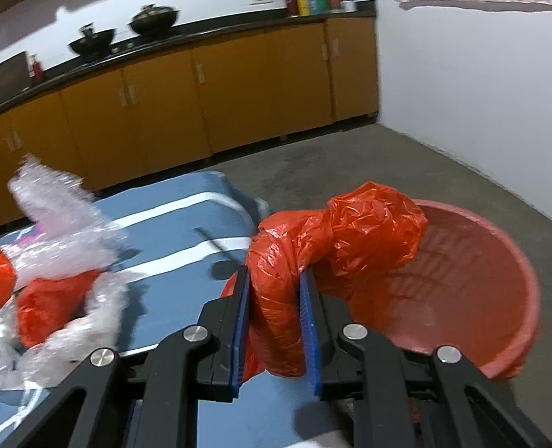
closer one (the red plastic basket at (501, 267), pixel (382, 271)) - pixel (382, 271)
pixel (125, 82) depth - 133 centimeters
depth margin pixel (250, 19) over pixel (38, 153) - 48 centimeters
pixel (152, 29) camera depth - 138 centimeters
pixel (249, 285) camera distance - 11 centimeters
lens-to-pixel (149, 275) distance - 34 centimeters
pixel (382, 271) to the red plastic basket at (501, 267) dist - 28 centimeters
